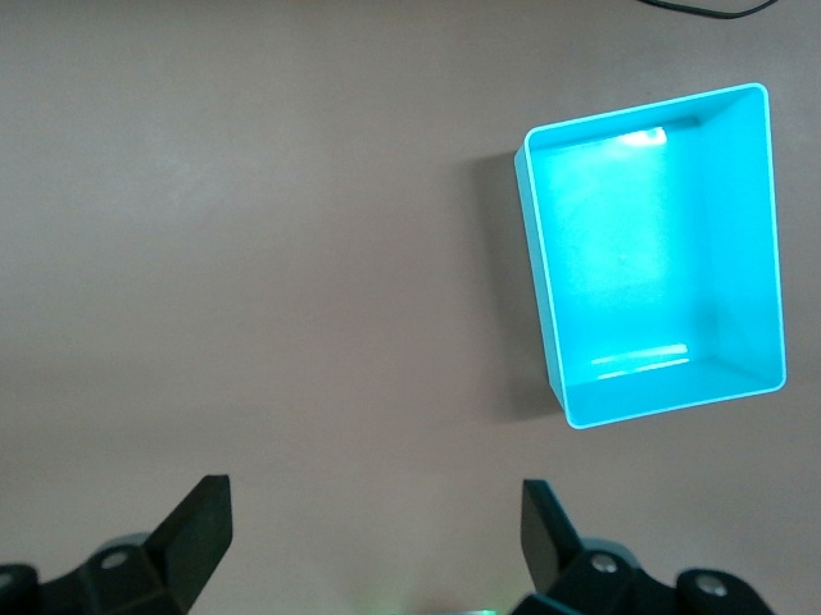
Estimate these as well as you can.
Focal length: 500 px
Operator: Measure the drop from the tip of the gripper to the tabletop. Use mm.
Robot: Approx. 455 mm
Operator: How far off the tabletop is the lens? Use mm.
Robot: Approx. 605 mm
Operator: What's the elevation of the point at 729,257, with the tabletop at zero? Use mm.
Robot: Approx. 36 mm
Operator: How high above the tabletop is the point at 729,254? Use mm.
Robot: Approx. 36 mm
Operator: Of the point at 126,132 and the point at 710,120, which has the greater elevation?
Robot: The point at 710,120
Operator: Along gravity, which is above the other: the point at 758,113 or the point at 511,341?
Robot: The point at 758,113
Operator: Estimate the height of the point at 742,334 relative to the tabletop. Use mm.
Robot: Approx. 49 mm
